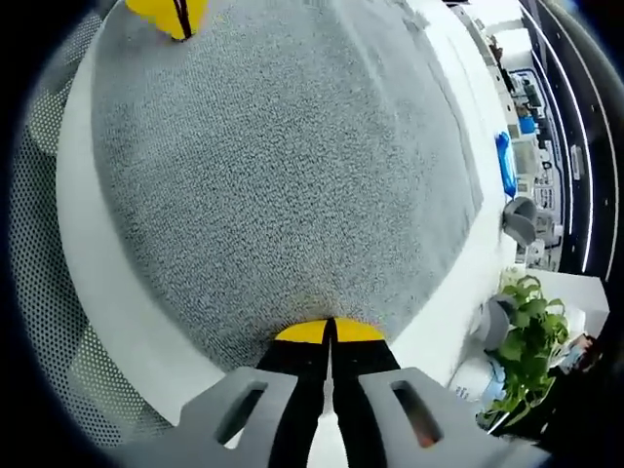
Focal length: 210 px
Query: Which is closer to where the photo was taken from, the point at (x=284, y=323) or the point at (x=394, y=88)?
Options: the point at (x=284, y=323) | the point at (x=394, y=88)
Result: the point at (x=284, y=323)
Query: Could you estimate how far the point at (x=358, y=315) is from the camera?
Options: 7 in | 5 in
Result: 5 in
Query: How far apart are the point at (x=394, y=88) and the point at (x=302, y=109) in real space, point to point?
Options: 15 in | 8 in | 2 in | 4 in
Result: 4 in
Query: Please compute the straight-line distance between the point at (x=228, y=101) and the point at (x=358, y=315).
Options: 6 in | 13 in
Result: 6 in
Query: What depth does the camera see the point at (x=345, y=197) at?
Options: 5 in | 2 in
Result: 5 in
